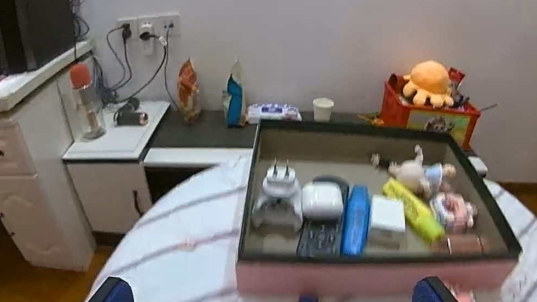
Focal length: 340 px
proximity winner the yellow marker vs the pink-walled box	The pink-walled box.
proximity winner the black remote vs the doll	The black remote.
direct distance the doll seen at (420,170)–the white case seen at (323,200)	141 mm.
the white case measured width	44 mm.
the white plug seen at (276,200)–the white charger seen at (389,215) distance	122 mm.
